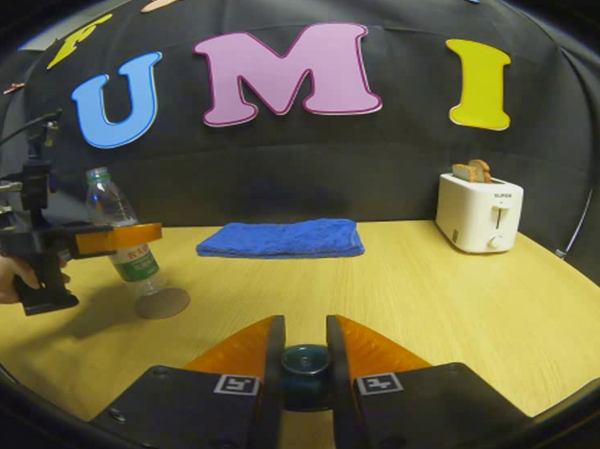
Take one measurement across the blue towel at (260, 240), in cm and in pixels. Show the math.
Physical size ~ 35.5 cm
Endpoints: (200, 243), (359, 236)
Size in pixels = sqrt((359 - 200)**2 + (243 - 236)**2) = 159 px
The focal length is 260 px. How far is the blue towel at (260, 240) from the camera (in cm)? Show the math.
Distance from the camera = focal length * physical size / size in pixels = 260 * 35.5 / 159 = 58.1 cm
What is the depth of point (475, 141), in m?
0.51
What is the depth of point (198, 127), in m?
0.55
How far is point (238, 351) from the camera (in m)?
0.10
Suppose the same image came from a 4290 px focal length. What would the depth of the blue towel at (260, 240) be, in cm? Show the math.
Distance from the camera = focal length * physical size / size in pixels = 4290 * 35.5 / 159 = 957.8 cm
